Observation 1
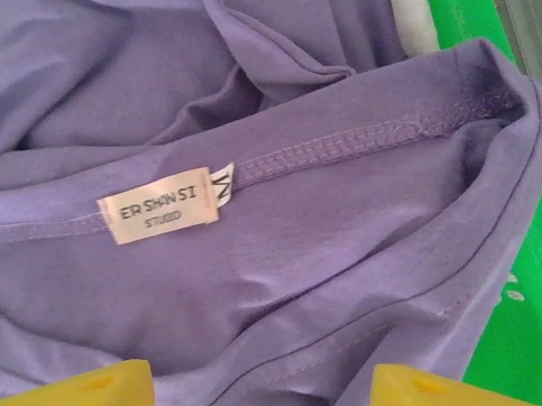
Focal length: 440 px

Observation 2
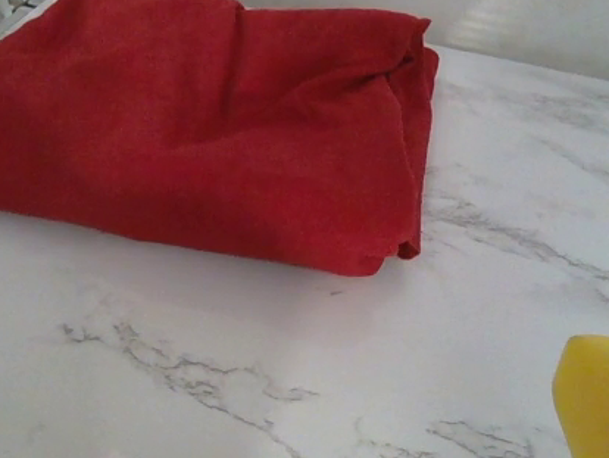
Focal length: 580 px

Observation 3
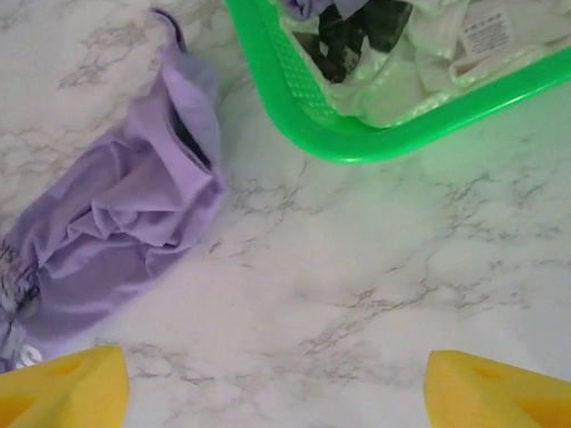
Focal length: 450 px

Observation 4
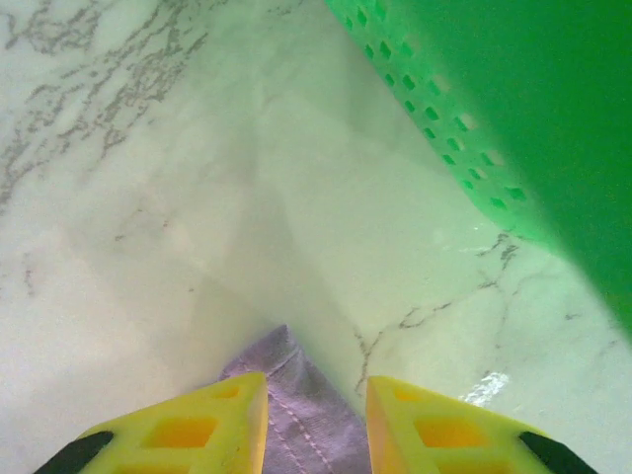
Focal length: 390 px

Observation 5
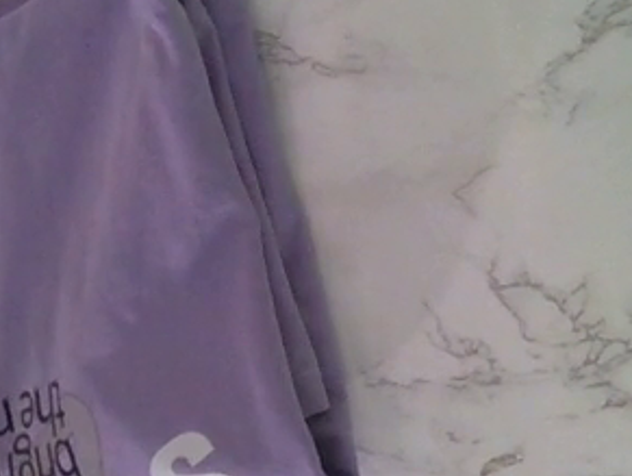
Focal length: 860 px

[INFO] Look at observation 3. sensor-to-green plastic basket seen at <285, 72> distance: 28.3cm
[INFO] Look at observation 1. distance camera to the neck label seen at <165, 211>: 13.5cm
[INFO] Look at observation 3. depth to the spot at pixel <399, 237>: 32.9cm
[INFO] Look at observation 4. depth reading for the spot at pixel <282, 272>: 10.4cm
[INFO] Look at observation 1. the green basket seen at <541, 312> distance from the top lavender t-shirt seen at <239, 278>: 11.1cm
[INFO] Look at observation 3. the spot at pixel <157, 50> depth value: 42.6cm
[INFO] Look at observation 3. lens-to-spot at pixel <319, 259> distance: 34.6cm
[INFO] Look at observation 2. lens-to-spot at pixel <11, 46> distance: 29.4cm
